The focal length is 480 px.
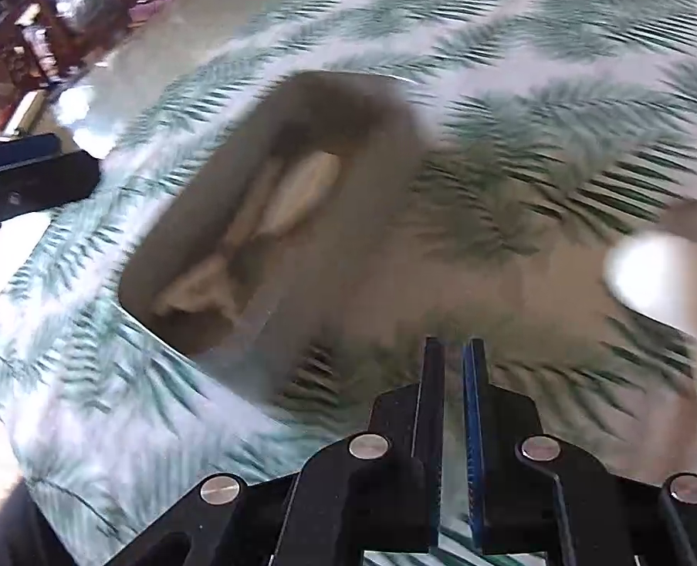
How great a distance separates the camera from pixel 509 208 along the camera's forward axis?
265 mm

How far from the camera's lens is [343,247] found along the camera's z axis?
25.6 centimetres

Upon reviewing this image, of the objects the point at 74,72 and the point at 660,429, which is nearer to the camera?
the point at 660,429

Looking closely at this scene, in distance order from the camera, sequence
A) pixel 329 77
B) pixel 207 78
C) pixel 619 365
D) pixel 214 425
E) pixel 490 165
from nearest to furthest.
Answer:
1. pixel 619 365
2. pixel 214 425
3. pixel 490 165
4. pixel 329 77
5. pixel 207 78

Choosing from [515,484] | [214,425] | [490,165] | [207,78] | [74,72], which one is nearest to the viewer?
[515,484]

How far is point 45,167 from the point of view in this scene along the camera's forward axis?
0.475 feet

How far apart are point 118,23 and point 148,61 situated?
47.95 inches

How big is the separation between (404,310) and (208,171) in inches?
6.39

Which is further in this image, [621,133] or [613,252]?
[621,133]

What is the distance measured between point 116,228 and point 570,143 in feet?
1.25

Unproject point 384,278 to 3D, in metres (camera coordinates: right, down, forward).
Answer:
(0.020, -0.002, 0.269)

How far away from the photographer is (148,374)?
0.964ft

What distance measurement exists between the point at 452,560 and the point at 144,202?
1.227 ft

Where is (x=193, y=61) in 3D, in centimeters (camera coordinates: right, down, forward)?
(-22.0, -28.4, 56.4)

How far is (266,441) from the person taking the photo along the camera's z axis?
24.1cm

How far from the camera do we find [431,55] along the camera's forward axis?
0.38m

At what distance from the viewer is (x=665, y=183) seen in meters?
0.23

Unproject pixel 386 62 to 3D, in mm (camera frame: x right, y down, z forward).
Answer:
(28, -199, 398)

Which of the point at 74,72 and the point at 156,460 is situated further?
the point at 74,72

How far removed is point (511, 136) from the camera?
0.30 metres

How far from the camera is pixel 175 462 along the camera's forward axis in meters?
0.25

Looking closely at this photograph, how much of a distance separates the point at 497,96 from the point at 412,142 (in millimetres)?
99

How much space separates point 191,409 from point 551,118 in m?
0.30
